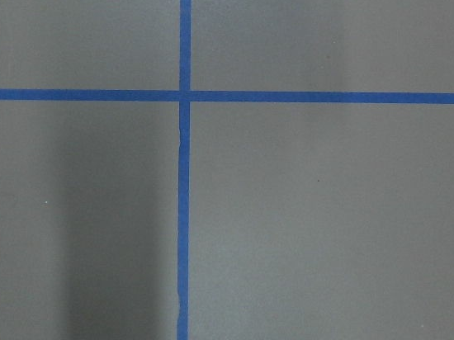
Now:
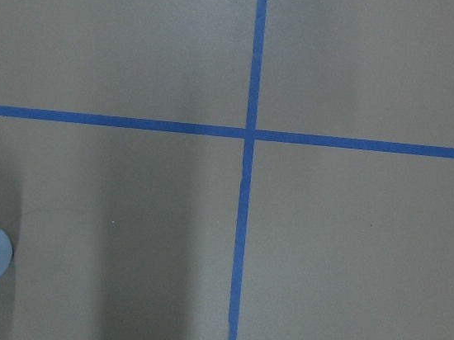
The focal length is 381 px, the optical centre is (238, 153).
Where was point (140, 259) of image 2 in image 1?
[79, 237]
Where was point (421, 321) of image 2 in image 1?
[376, 276]
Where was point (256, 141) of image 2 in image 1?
[191, 103]
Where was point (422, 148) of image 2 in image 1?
[367, 98]
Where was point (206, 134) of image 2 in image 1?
[138, 100]
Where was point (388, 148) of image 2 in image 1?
[332, 100]
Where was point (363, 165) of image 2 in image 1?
[307, 120]
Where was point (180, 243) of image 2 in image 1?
[120, 217]
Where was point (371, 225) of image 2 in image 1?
[318, 182]
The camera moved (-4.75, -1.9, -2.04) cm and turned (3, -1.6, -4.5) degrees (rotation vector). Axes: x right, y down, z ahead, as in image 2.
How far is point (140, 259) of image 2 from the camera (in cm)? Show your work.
Match in image 1: (79, 237)
Lens distortion: small
Without the rotation = (79, 237) rotated by (-3, 1.6, 4.5) degrees = (83, 245)
Parallax in x = 83 − 140 = -57 px
Pixels from centre = 83 − 238 = -155 px
Depth = (focal length × move right − pixels from centre × move ahead) / parallax = (381 × (-4.75) − (-155) × (-2.04)) / (-57) = (-1809.75 − 316.2) / (-57) = -2125.95 / (-57) = 37.3 cm
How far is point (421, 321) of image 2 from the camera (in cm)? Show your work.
Match in image 1: (376, 276)
Lens distortion: small
Without the rotation = (376, 276) rotated by (-3, 1.6, 4.5) degrees = (380, 311)
Parallax in x = 380 − 421 = -41 px
Pixels from centre = 380 − 238 = 142 px
Depth = (focal length × move right − pixels from centre × move ahead) / parallax = (381 × (-4.75) − 142 × (-2.04)) / (-41) = (-1809.75 − (-289.68)) / (-41) = -1520.07 / (-41) = 37.1 cm
